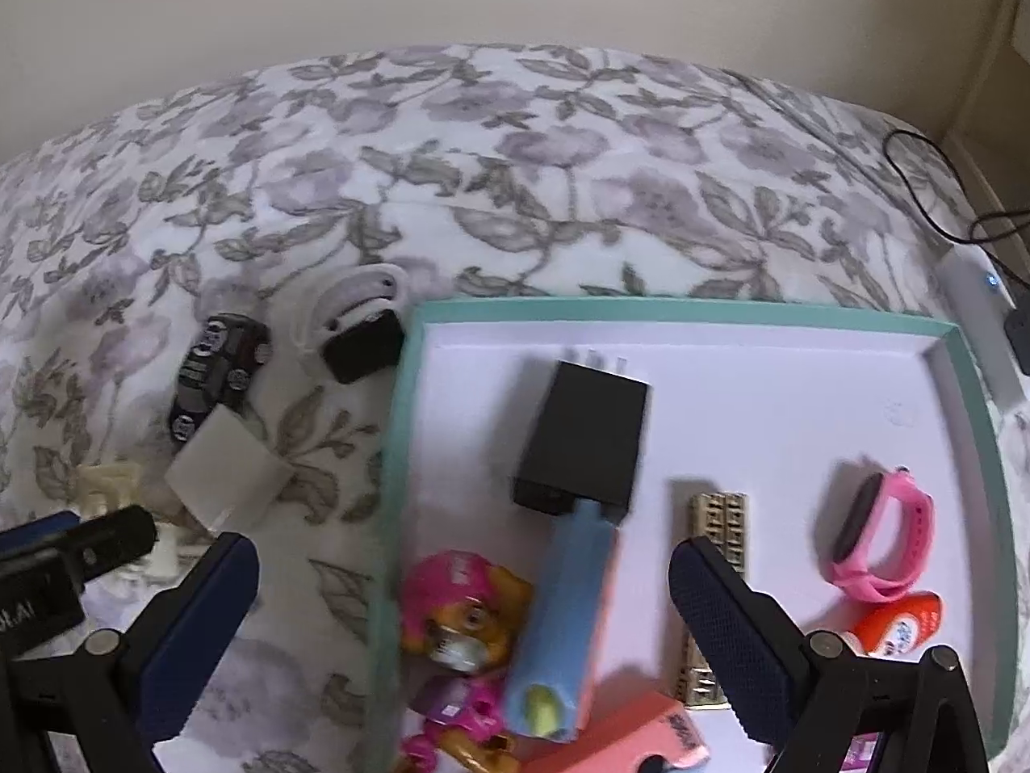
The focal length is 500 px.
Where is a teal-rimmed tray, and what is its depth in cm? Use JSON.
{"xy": [613, 308], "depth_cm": 19.2}
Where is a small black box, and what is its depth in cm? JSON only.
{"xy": [362, 348], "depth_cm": 20.7}
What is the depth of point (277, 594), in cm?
18.2
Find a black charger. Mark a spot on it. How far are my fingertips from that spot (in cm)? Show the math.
Where the fingertips would meet: at (463, 528), depth ≈ 12.9 cm
Black charger: at (584, 445), depth ≈ 16.5 cm
Ahead = object depth - fingertip depth = 16.5 - 12.9 = 3.6 cm
Right of the fingertips ≈ 4.2 cm
Down from the fingertips ≈ -1.8 cm
Straight-line distance = √(ahead² + right² + down²) = √(3.6² + 4.2² + (-1.8)²) = 5.8 cm
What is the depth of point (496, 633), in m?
0.138
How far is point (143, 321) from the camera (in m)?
0.257
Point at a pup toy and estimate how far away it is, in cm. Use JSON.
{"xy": [459, 615], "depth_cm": 13.8}
